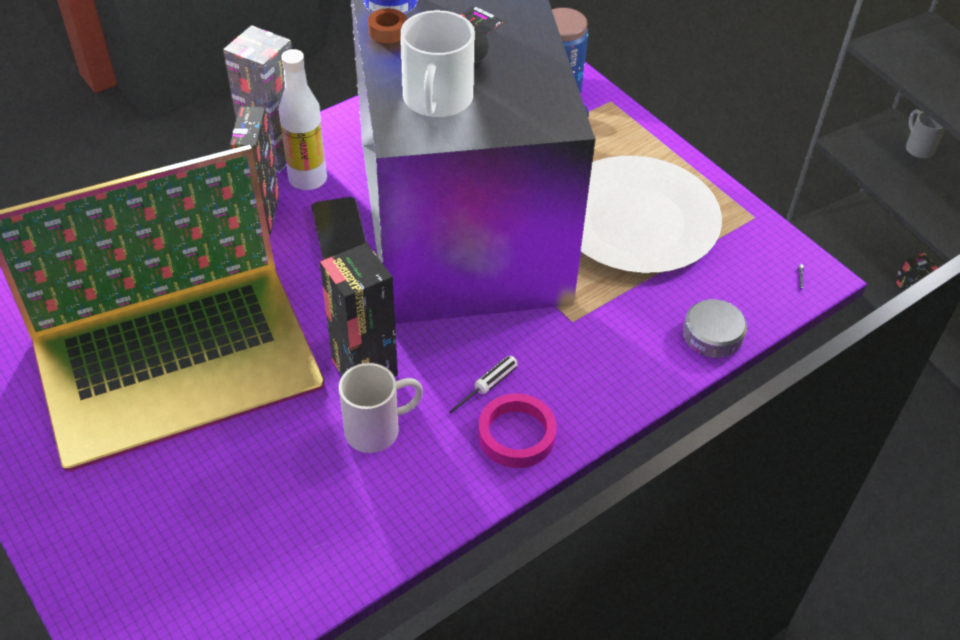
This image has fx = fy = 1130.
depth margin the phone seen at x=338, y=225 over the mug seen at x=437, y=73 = 0.35 metres.
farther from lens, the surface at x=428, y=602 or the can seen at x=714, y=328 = The surface at x=428, y=602.
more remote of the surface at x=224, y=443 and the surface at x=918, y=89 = The surface at x=918, y=89.
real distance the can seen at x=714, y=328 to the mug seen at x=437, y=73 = 0.52 metres.
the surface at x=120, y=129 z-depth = 3.27 metres.
